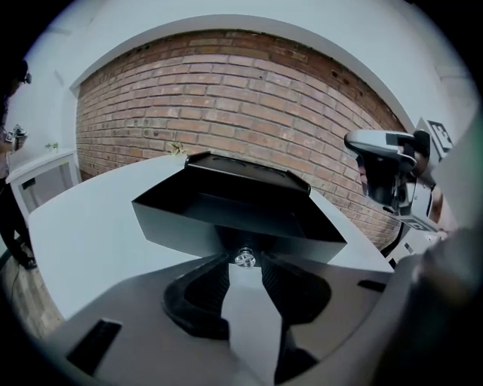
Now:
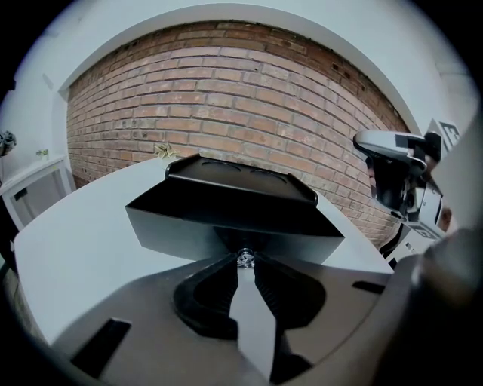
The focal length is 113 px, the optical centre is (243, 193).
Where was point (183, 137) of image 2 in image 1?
[193, 137]
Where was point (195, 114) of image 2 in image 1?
[205, 116]
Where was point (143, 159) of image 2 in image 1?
[153, 156]
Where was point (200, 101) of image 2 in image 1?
[209, 105]
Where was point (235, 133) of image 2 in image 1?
[240, 135]
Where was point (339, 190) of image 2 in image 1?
[338, 190]
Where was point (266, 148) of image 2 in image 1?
[269, 150]
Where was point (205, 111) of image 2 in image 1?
[214, 114]
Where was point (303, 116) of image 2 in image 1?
[303, 120]
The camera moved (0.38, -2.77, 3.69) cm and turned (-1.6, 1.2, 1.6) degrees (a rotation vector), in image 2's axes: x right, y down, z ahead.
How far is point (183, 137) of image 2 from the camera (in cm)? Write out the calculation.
In image 1: (193, 137)
Lens distortion: too large to triangulate
Depth: about 43.5 cm
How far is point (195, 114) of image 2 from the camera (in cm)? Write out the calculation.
In image 1: (205, 116)
Lens distortion: too large to triangulate
Depth: about 39.4 cm
